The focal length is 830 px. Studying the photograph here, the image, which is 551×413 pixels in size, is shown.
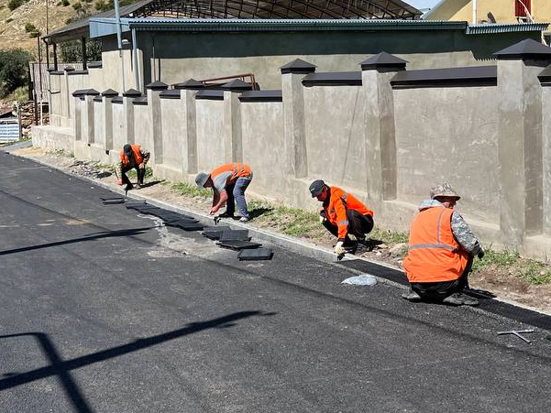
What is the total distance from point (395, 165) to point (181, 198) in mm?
7635

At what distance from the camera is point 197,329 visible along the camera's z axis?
7949mm

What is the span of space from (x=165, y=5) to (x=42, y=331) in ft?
80.8

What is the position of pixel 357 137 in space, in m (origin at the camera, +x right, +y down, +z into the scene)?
(1.32, -1.12, 13.43)

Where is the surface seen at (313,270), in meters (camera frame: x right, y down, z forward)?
(0.49, 0.82, 10.90)

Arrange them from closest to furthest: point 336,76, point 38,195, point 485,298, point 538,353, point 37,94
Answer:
point 538,353 → point 485,298 → point 336,76 → point 38,195 → point 37,94

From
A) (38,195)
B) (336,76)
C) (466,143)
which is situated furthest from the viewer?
(38,195)

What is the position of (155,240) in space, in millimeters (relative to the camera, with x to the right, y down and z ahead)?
(-1976, 548, 13777)

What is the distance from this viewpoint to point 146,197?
20.0 metres

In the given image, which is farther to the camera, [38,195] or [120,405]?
[38,195]

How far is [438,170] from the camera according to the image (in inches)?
452

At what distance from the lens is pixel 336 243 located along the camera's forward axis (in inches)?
471

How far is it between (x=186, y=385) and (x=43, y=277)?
4989 mm

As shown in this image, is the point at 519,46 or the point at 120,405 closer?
the point at 120,405

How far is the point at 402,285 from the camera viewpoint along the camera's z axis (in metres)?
9.77

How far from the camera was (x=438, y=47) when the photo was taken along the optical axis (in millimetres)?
31180

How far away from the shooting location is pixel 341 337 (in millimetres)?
7628

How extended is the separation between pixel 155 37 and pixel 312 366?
21.3 metres

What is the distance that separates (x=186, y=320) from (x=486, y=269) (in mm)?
3785

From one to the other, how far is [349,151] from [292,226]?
1.58 metres

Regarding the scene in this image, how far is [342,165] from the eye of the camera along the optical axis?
1398 cm

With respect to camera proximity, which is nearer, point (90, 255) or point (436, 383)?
point (436, 383)

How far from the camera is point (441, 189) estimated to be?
853 cm
